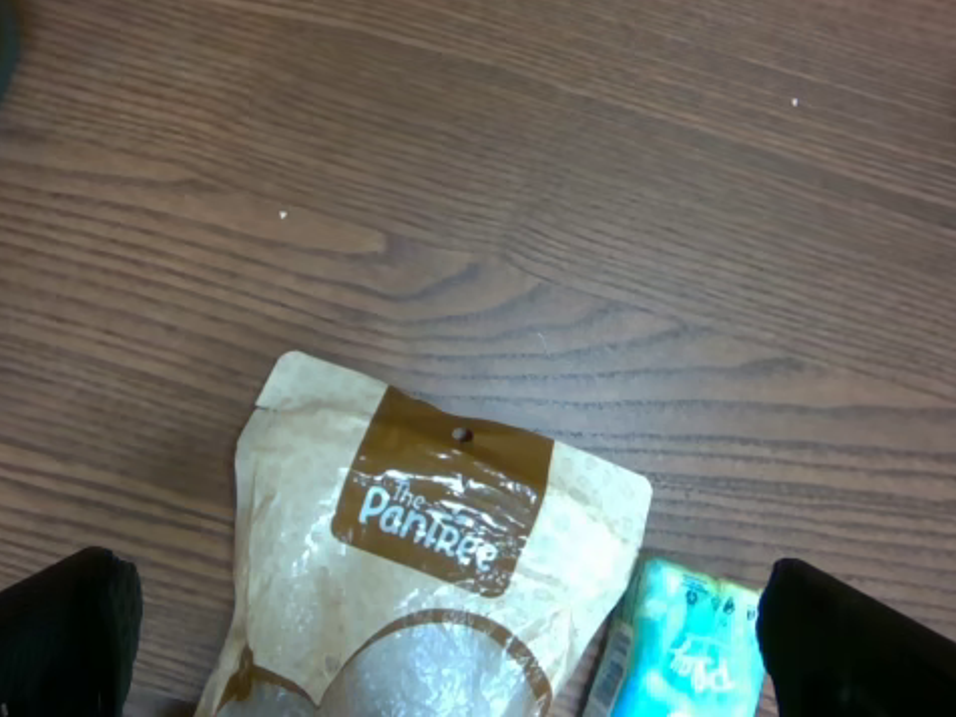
If this picture were rotated 180 degrees, would the brown Pantree pouch @ (438,533) end up to the right or left of the small teal packet @ (679,669)?
right
Which sits closer to the frame's right border: the brown Pantree pouch @ (438,533) or the small teal packet @ (679,669)?
the small teal packet
